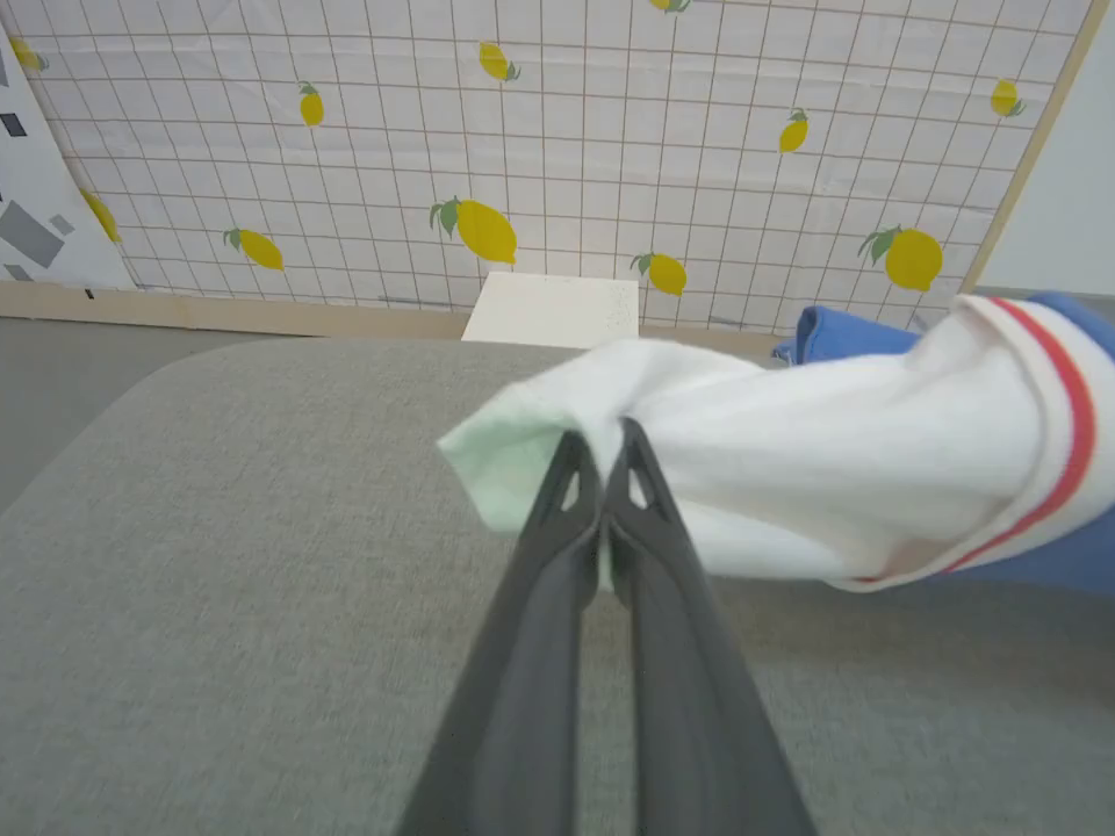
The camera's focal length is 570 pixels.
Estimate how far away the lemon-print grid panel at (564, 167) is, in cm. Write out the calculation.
Real size ≈ 117.4 cm
Edges: (72, 167), (1021, 167)
Size in pixels = 1021 - 72 = 949 px
Depth = focal length × real size / size in pixels = 570 × 117.4 / 949 = 70.5 cm
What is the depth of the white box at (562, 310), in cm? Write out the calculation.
Real size ≈ 20.6 cm
Edges: (474, 305), (639, 316)
Size in pixels = √((639 - 474)² + (316 - 305)²) = 165 px
Depth = focal length × real size / size in pixels = 570 × 20.6 / 165 = 71.2 cm
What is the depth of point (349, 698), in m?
0.17
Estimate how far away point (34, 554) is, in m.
0.21
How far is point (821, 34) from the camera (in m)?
0.58
